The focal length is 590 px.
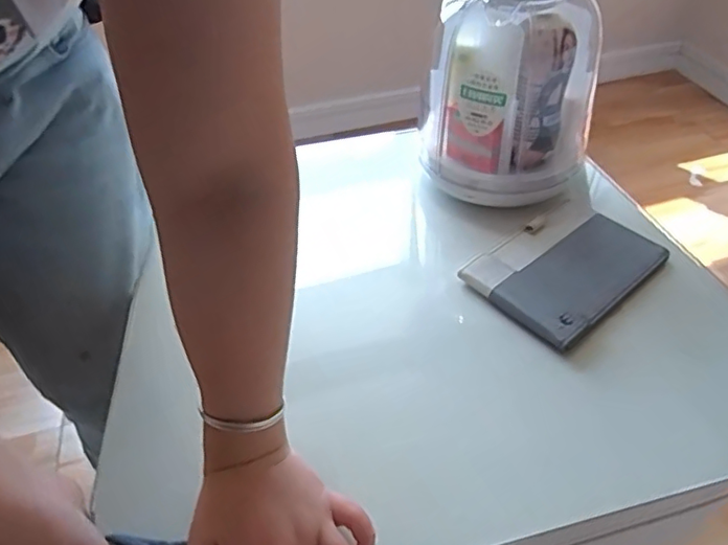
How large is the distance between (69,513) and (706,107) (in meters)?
1.750

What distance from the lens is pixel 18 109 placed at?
47.8cm

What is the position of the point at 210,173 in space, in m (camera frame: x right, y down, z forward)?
(-0.079, -0.052, 0.310)

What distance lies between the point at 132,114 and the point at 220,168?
5.3 centimetres

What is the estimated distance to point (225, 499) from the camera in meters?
0.399

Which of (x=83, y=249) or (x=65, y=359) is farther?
(x=65, y=359)

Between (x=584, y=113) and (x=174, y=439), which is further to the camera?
(x=174, y=439)

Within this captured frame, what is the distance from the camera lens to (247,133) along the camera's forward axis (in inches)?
11.93

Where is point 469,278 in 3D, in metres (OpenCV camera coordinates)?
(0.103, 0.006, 0.575)

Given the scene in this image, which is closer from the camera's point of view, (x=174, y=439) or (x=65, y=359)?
(x=65, y=359)

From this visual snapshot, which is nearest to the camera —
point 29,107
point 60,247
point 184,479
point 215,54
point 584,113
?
point 215,54

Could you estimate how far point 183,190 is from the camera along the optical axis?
0.319 metres

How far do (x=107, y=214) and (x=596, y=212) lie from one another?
492mm

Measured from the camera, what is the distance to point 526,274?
1.865 feet

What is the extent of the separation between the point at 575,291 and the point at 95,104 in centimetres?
46.9

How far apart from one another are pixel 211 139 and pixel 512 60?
1.159 feet

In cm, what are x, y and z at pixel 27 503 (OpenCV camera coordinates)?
(-20.1, 13.8, 36.9)

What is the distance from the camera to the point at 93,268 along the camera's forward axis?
567 millimetres

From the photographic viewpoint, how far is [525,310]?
53.7 centimetres

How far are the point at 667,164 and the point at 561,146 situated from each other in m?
1.015

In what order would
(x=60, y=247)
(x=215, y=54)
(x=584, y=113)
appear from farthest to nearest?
(x=584, y=113), (x=60, y=247), (x=215, y=54)

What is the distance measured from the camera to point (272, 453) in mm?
421

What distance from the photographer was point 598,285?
569mm
